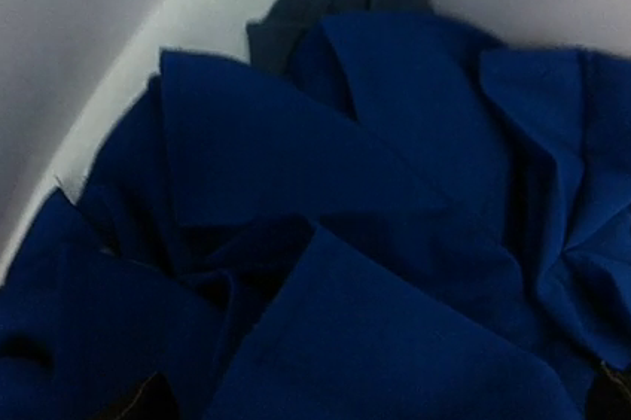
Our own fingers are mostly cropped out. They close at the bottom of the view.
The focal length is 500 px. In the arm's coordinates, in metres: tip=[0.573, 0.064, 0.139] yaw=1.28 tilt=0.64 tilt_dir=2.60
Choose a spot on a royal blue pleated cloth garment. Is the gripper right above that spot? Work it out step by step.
Royal blue pleated cloth garment: at (462, 175)
Going straight down, the gripper lands at: (379, 406)
Error right in the picture: about 0.037 m
Error up in the picture: about 0.056 m
Picture right, in the arm's axes = (cos(yaw), sin(yaw)) = (cos(1.28), sin(1.28)) = (0.287, 0.958)
Picture up, in the arm's axes = (-sin(yaw), cos(yaw)) = (-0.958, 0.287)
Move = error right * picture right + error up * picture up = 0.037 * (0.287, 0.958) + 0.056 * (-0.958, 0.287) = (-0.043, 0.052) m
Goal = tip + move = (0.573, 0.064) + (-0.043, 0.052) = (0.530, 0.116) m
Distance to move = sqrt((-0.043)^2 + 0.052^2) = 0.067 m
Lined up (within 0.02 m)? 0.067 >= 0.02, so no
